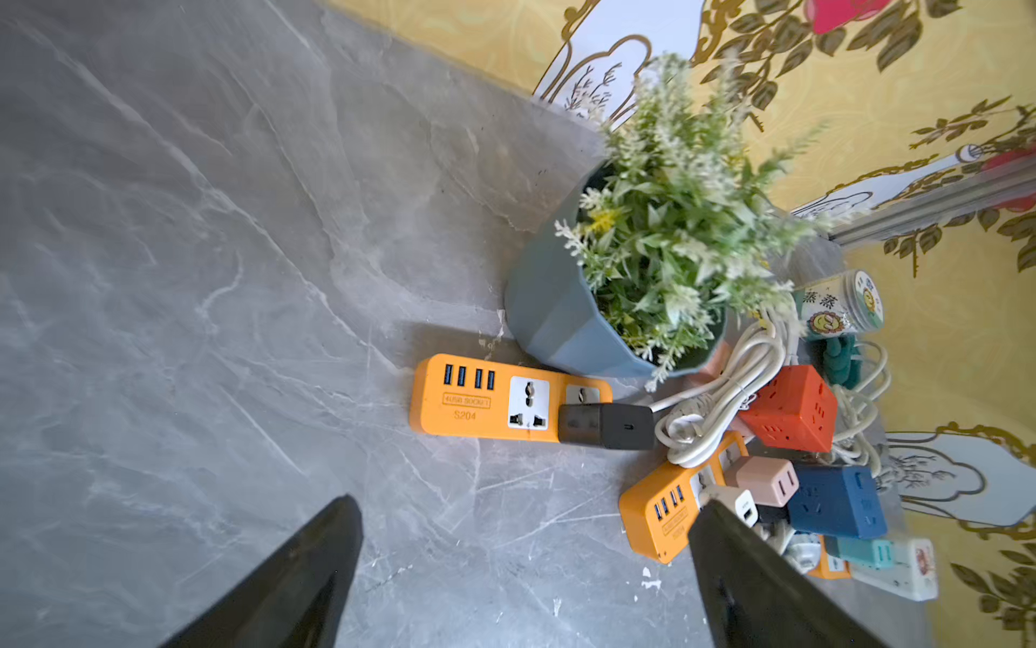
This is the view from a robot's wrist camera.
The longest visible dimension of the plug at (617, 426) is six centimetres.
